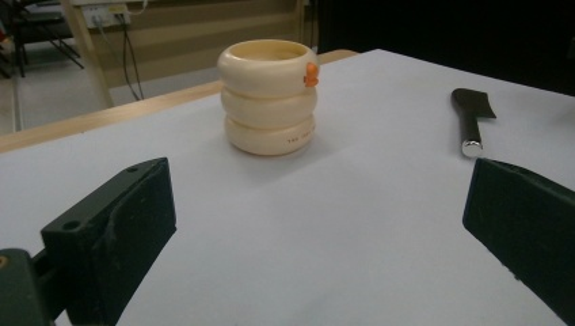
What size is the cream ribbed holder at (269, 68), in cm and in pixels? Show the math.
Physical size ≈ 12.9 cm
Edge pixels: (267, 40), (267, 154)
Size in pixels = 154 − 40 = 114 px
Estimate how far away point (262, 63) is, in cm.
26.2
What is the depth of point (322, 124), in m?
0.379
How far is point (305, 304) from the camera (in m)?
0.186
